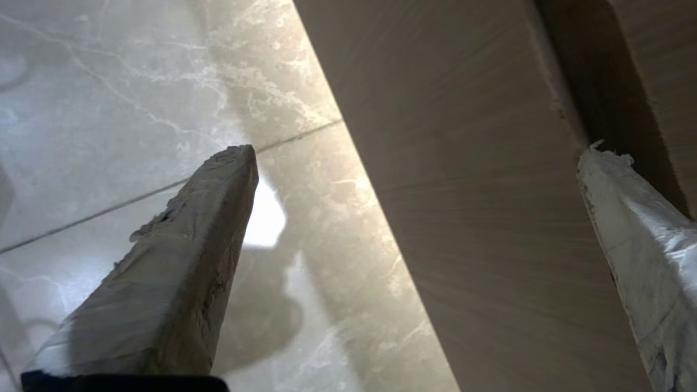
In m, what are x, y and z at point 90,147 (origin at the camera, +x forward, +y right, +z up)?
(0.553, -0.302, 0.057)

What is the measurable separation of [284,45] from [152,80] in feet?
0.56

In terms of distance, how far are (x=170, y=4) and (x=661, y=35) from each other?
0.59m

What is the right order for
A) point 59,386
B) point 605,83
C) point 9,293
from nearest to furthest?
point 59,386
point 605,83
point 9,293

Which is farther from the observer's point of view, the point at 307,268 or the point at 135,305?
the point at 307,268

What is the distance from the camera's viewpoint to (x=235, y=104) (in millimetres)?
594

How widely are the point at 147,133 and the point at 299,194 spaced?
198mm

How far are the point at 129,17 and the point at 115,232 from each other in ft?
0.86

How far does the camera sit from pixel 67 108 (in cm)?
54.9

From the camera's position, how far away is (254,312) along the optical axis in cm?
59.0

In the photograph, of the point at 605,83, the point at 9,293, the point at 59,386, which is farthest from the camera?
the point at 9,293

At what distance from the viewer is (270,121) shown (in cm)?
60.2

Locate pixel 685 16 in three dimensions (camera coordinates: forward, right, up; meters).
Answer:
(0.107, 0.086, 0.046)

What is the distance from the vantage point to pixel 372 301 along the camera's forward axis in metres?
0.62

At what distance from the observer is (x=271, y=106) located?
23.76 inches

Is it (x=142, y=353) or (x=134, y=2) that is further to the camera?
(x=134, y=2)

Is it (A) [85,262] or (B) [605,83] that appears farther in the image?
(A) [85,262]

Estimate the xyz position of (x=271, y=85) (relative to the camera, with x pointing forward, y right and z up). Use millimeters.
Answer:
(604, -100, 145)

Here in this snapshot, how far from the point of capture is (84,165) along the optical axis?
55.1cm

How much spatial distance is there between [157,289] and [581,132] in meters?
0.15

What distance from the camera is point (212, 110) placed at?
58.7 centimetres

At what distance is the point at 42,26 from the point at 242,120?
24.4 cm

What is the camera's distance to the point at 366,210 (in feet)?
2.06
